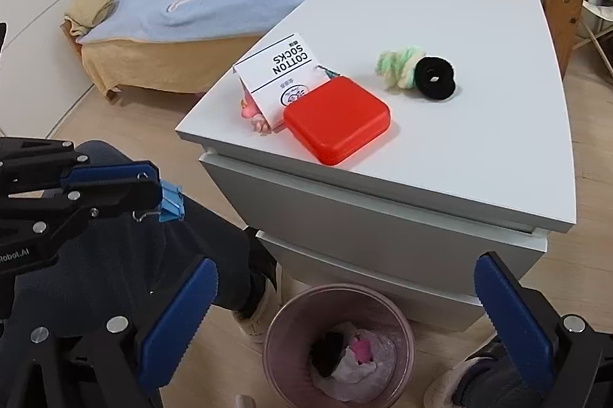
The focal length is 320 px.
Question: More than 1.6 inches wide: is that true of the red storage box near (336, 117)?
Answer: yes

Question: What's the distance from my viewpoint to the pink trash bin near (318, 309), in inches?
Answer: I'd estimate 19.2 inches.

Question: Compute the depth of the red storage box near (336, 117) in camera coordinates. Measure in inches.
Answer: It's 8.8 inches away.

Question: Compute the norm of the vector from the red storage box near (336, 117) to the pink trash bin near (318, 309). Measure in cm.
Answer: roughly 37.7 centimeters

